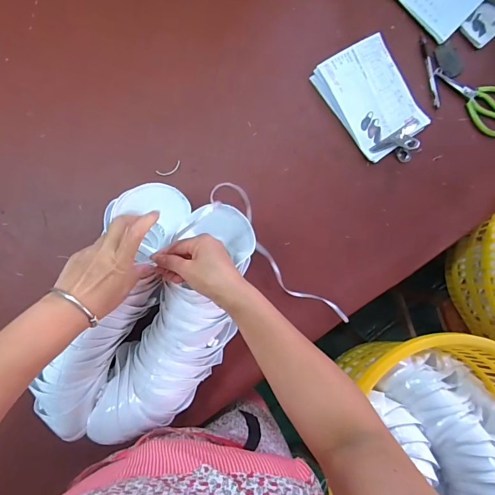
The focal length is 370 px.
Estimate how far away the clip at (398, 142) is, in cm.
71.5
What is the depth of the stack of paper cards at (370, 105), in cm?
72.1
